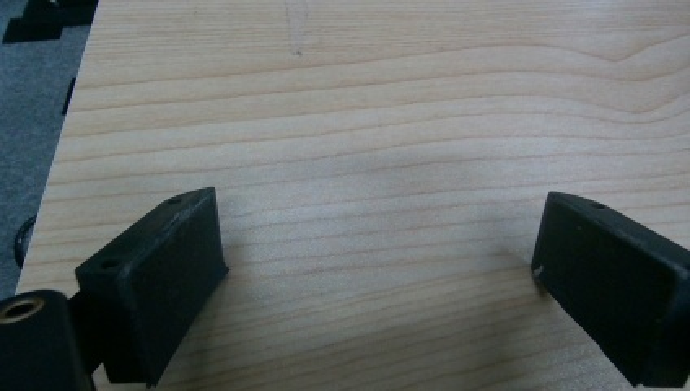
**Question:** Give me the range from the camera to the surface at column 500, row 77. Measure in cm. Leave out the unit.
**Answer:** 13

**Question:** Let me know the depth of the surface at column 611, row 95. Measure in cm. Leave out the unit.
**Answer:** 12

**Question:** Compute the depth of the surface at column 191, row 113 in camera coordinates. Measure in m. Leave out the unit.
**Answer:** 0.12

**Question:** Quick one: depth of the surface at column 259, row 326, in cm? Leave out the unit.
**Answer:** 9

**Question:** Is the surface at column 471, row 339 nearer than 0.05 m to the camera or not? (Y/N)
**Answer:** N.

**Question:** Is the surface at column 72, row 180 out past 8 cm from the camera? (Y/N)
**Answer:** Y.

